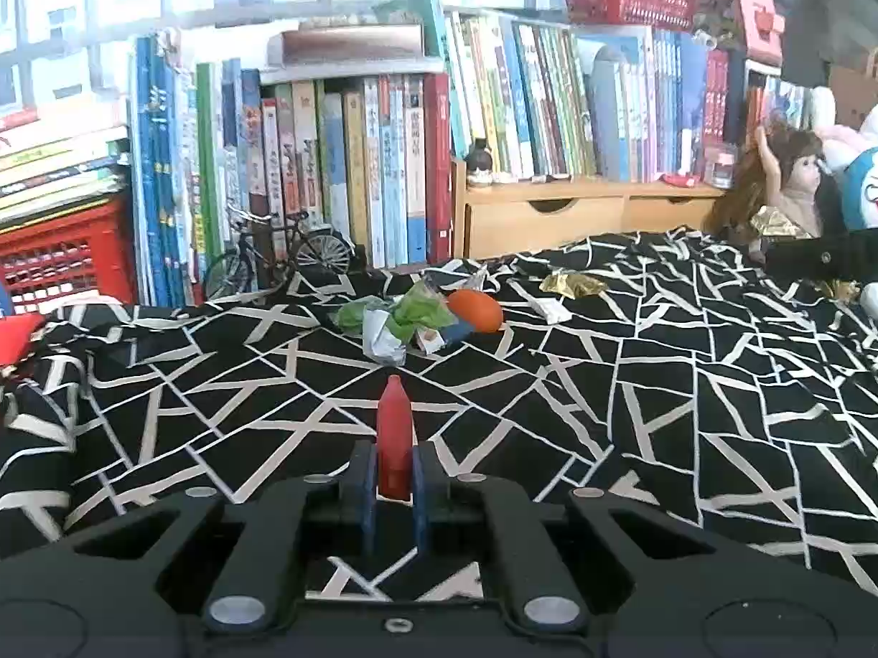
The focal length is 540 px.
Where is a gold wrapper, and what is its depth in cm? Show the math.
Location: (574, 285)
Edges: (545, 277), (602, 291)
Apparent size = sqrt((602 - 545)**2 + (291 - 277)**2) = 59 px
Physical size ~ 6.5 cm
Depth = focal length * physical size / apparent size = 540 * 6.5 / 59 = 59.5 cm
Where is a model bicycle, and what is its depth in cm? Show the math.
Location: (319, 250)
Edges: (267, 215), (280, 286)
Apparent size = sqrt((280 - 267)**2 + (286 - 215)**2) = 72 px
Physical size ~ 7.9 cm
Depth = focal length * physical size / apparent size = 540 * 7.9 / 72 = 59.2 cm
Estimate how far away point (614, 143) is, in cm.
66.7
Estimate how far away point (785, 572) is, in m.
0.06
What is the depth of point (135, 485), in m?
0.32
